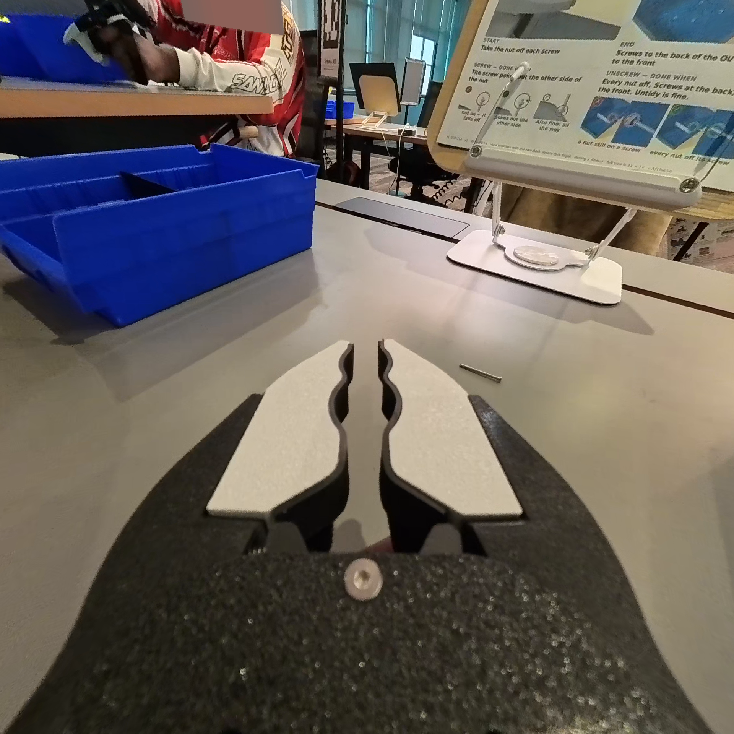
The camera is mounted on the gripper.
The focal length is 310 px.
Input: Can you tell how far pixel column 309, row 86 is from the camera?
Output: 128.8 centimeters
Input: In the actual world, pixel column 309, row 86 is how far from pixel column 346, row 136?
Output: 150.1 centimeters
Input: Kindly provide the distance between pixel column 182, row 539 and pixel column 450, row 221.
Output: 63.5 centimeters
